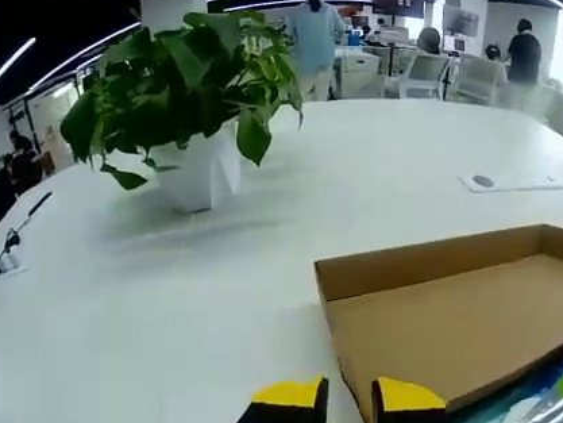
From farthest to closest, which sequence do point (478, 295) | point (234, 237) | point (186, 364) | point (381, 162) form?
point (381, 162) → point (234, 237) → point (186, 364) → point (478, 295)

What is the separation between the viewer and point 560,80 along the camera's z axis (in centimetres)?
239.6

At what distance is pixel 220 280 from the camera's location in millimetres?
319

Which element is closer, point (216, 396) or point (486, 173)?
point (216, 396)

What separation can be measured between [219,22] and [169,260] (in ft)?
0.973

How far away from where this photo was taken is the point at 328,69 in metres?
2.443

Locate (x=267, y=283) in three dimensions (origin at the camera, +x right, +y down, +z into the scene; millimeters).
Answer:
(-16, 77, 304)

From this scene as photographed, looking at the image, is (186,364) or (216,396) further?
(186,364)

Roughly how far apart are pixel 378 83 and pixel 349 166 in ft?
8.565

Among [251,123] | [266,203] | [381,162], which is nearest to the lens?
[251,123]

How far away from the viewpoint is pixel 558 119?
2.446 m

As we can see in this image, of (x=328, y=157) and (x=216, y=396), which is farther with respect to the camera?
(x=328, y=157)

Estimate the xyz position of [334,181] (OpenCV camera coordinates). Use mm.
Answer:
(85, -49, 459)

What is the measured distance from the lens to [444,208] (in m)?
0.365

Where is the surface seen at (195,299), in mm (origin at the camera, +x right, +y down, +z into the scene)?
(-101, 94, 301)

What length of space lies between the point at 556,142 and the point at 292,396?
106.9 cm

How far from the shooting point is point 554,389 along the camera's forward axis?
0.330ft

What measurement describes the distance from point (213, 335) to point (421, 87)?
8.437ft

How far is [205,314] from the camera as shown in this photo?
28.3 cm

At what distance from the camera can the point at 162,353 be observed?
24.9 cm

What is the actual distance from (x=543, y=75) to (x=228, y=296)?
5.262m

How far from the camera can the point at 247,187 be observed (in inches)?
19.03

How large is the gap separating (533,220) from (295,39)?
2.514 m
